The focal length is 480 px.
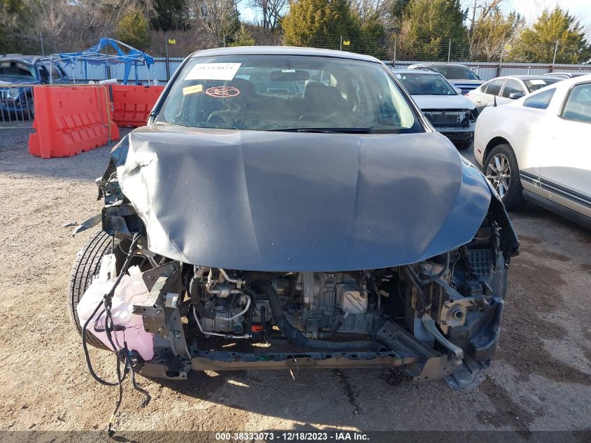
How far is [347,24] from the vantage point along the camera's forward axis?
28922 millimetres

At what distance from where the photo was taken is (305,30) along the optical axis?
28.1 metres

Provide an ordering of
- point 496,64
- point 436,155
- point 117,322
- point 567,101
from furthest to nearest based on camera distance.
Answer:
point 496,64
point 567,101
point 436,155
point 117,322

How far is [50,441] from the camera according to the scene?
225 centimetres

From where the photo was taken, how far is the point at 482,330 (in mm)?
2328

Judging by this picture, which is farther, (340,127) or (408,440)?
(340,127)

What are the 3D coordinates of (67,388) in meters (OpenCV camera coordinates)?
(-1.23, 0.90, 2.62)

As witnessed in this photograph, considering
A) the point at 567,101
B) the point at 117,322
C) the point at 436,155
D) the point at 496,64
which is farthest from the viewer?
the point at 496,64

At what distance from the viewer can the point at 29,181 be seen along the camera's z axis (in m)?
7.01

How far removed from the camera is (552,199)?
488 cm

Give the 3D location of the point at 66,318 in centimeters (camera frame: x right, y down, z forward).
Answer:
(-155, 66, 329)

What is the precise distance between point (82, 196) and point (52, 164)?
7.87 feet

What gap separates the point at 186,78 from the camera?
3.48 metres

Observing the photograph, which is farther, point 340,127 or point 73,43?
point 73,43

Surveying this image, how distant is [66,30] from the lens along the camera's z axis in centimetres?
2803

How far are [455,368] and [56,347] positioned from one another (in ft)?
7.64

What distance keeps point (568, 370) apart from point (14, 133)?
39.5ft

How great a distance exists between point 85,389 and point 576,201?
4.33 meters

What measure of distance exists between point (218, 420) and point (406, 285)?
1143mm

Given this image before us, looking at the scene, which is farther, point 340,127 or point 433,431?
point 340,127

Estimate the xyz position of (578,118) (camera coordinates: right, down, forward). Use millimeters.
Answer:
(2772, -1009, 4758)

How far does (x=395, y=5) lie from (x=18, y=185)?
3692cm

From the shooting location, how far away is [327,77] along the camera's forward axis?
348 centimetres
